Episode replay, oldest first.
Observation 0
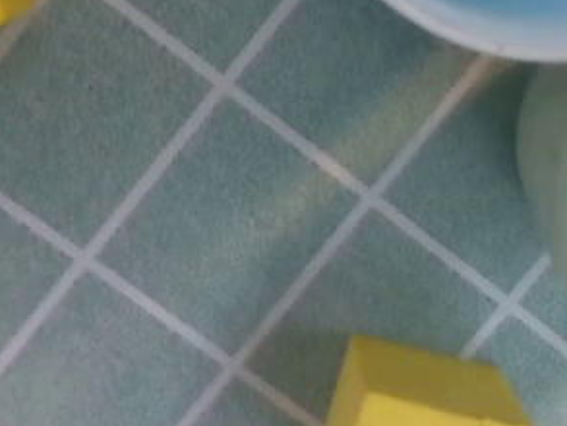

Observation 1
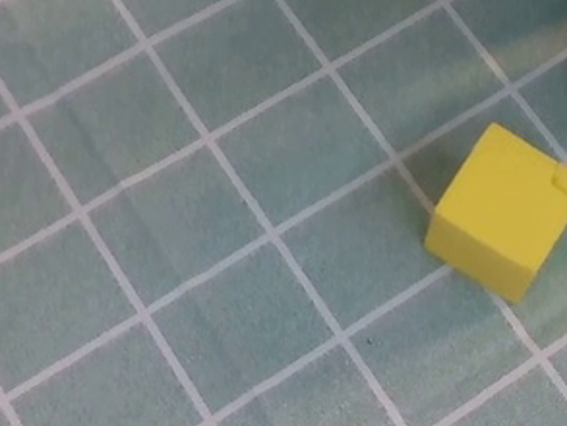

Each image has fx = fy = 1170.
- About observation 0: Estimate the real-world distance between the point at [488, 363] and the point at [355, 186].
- Estimated: 5.0cm.
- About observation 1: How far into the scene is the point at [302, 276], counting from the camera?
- Maybe 37.3cm.
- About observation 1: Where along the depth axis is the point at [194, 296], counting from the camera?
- The point at [194, 296] sits about 37.2cm away.
